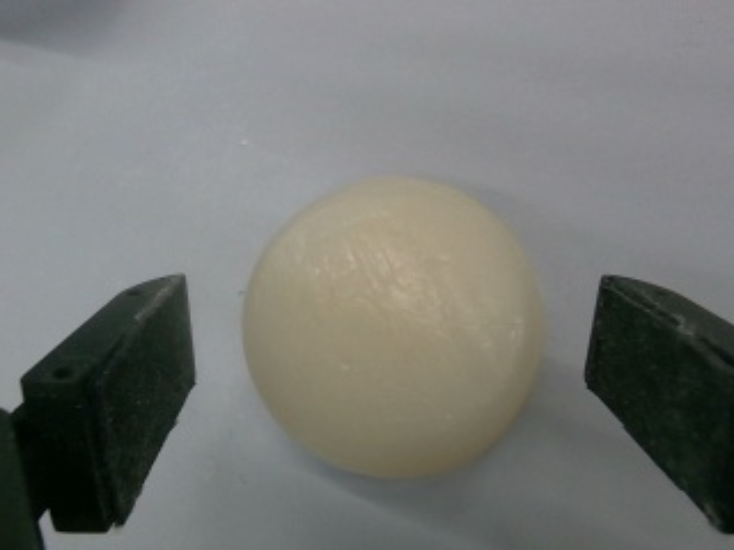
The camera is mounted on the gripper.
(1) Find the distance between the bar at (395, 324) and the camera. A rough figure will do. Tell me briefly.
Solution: Somewhere near 10cm.
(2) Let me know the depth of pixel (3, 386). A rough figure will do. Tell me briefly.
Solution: It's about 15cm away.
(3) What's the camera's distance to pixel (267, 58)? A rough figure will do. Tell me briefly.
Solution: The depth is 17cm.
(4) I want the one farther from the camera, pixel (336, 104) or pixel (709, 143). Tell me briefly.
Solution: That would be pixel (336, 104).
